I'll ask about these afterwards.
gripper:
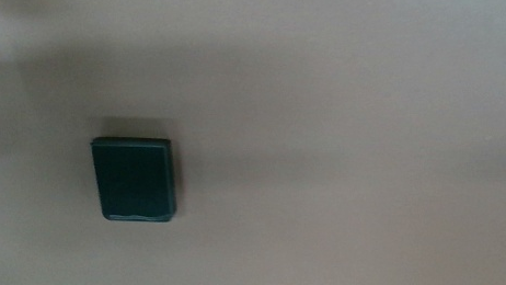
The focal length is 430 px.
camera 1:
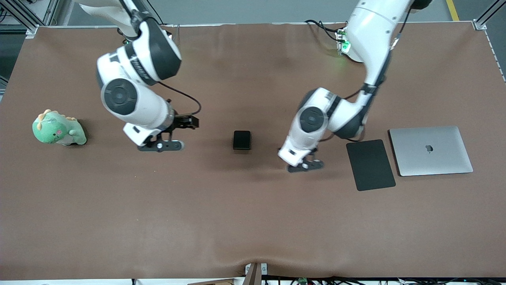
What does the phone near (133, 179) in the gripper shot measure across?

2.9 inches.

